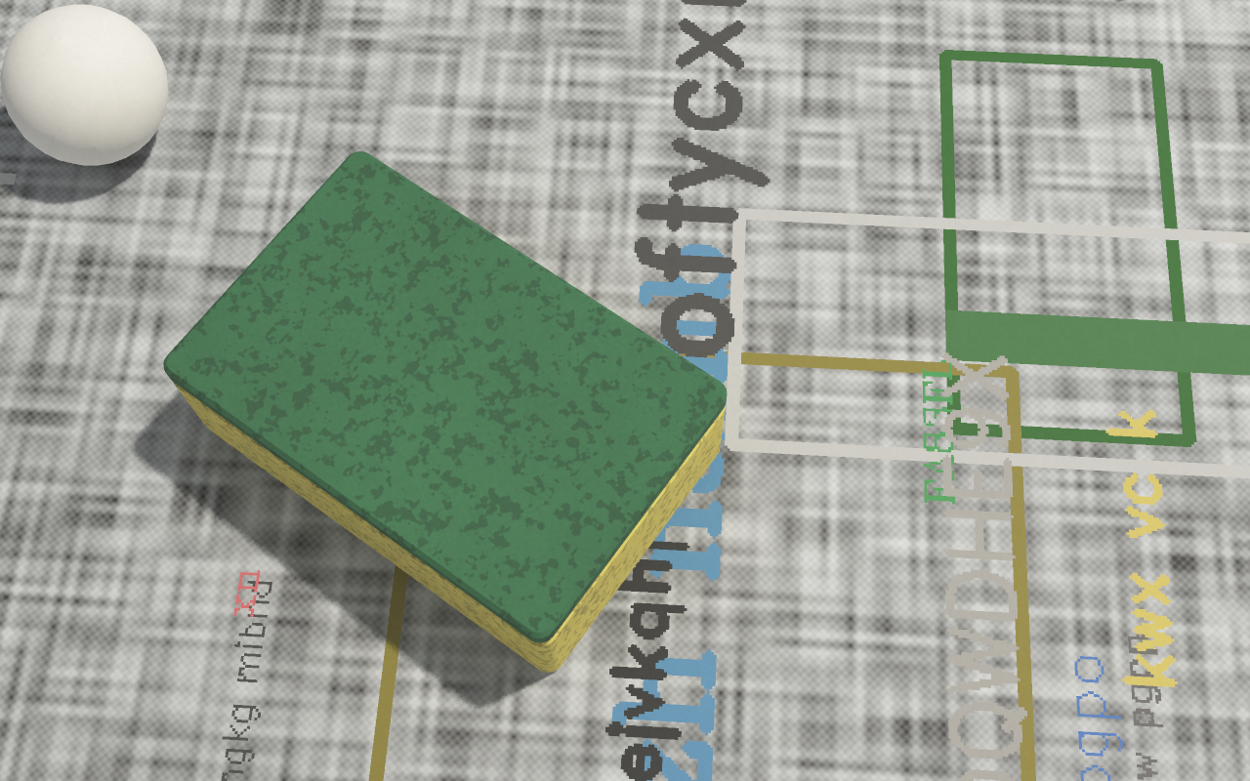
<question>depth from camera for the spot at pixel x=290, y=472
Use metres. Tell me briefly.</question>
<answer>Estimated at 0.333 m.</answer>
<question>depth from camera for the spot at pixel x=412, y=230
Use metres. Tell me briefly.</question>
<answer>Roughly 0.343 m.</answer>
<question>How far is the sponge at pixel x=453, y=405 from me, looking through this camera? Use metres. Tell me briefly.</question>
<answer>About 0.326 m.</answer>
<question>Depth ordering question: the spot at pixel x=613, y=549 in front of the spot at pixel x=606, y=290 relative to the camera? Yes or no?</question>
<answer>Yes</answer>
